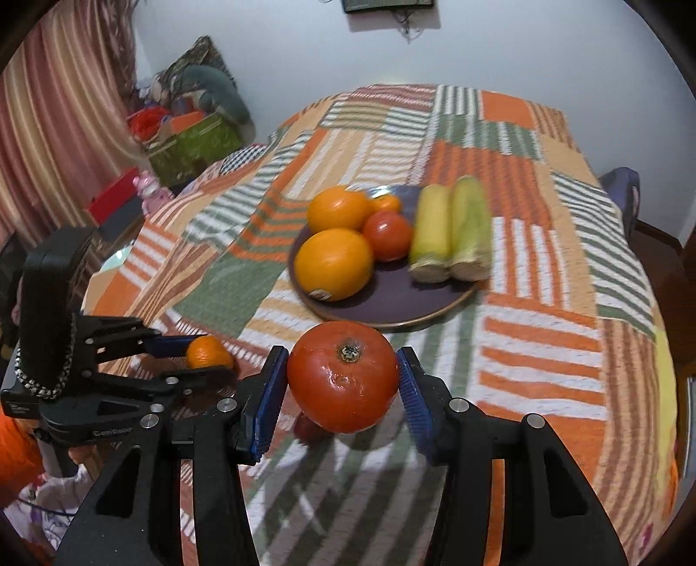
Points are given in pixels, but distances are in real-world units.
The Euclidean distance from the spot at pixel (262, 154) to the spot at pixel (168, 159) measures one hundred ten centimetres.
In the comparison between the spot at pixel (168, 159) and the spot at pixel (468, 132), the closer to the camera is the spot at pixel (468, 132).
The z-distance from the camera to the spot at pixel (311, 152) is forty-one centimetres.
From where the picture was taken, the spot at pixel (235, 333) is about twenty-three centimetres away.
